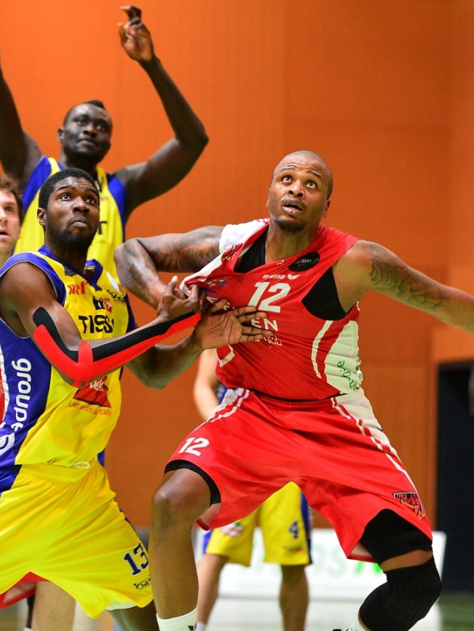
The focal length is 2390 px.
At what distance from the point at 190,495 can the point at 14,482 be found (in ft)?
1.94

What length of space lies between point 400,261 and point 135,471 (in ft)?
70.1

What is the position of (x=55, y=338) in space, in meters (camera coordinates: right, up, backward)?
(-0.54, -0.07, -7.18)

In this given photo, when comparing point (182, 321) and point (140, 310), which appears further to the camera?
point (140, 310)

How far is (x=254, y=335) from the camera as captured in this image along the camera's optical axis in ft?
25.8

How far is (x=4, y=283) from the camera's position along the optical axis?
754 cm

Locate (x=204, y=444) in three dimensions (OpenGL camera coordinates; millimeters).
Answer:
(-104, -409, -7606)

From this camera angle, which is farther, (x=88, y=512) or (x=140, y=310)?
(x=140, y=310)

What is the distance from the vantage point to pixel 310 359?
7895 mm

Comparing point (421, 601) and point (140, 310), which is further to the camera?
point (140, 310)

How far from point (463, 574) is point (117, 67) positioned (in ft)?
25.7

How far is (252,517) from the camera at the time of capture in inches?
478

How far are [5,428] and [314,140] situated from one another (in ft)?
75.8

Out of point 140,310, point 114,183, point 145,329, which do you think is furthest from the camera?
point 140,310

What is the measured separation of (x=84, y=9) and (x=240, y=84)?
7.21 feet

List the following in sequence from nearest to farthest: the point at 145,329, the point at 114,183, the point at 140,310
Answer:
the point at 145,329, the point at 114,183, the point at 140,310

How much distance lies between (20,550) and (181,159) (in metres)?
3.80

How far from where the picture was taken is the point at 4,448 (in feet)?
24.8

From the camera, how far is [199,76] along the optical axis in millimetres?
29523

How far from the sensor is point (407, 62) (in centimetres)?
3120

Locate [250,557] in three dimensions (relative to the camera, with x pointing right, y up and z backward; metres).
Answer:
(0.07, -1.28, -12.63)

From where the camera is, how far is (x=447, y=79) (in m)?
31.5

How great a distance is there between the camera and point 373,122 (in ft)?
102
